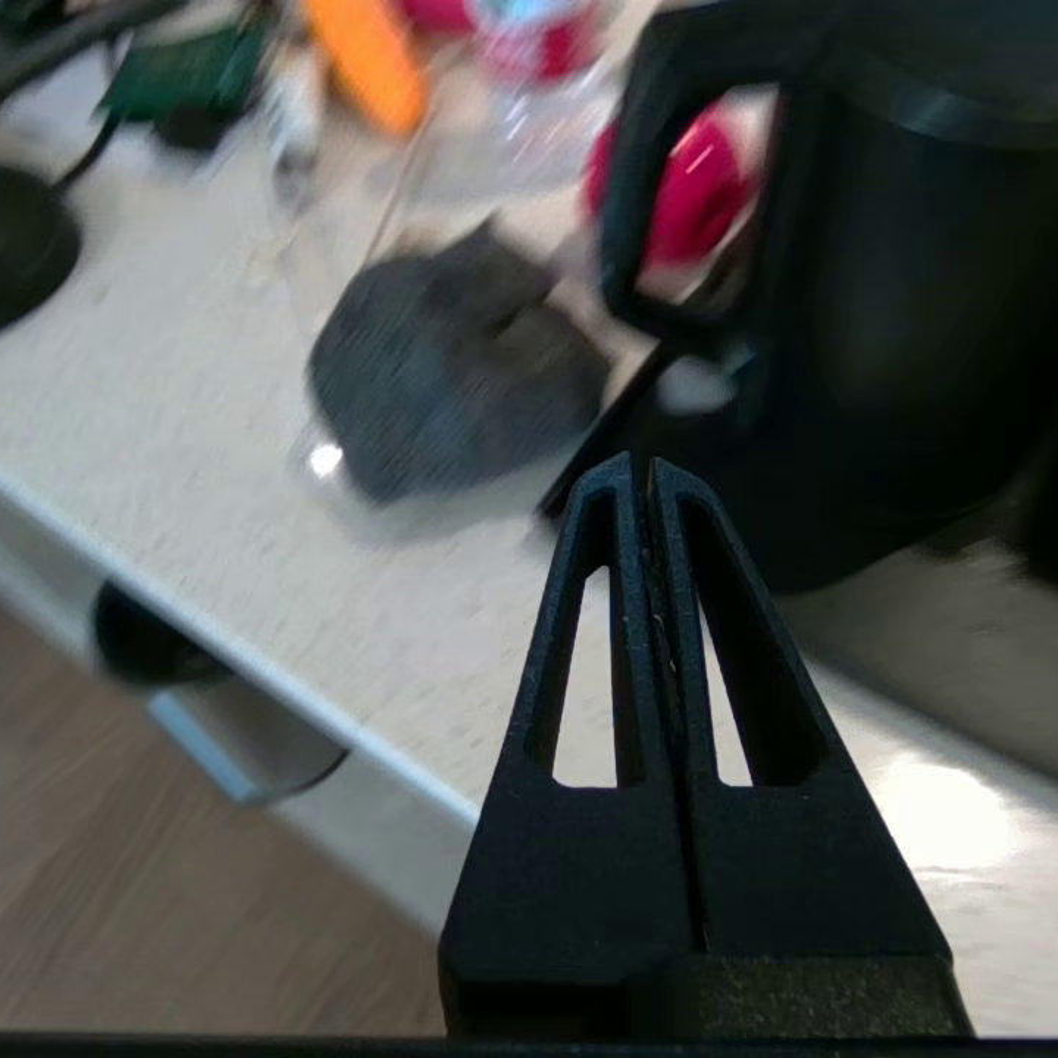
<question>The grey cloth at pixel (457, 372) less wide than 22 centimetres?
[A] Yes
[B] No</question>
<answer>[A] Yes</answer>
<question>How far is the grey cloth at pixel (457, 372) from me, looking through this camera?
[A] 38 centimetres
[B] 26 centimetres
[C] 12 centimetres
[D] 18 centimetres</question>
<answer>[A] 38 centimetres</answer>
<question>distance camera the matte black kettle
[A] 14 centimetres
[B] 24 centimetres</question>
<answer>[B] 24 centimetres</answer>
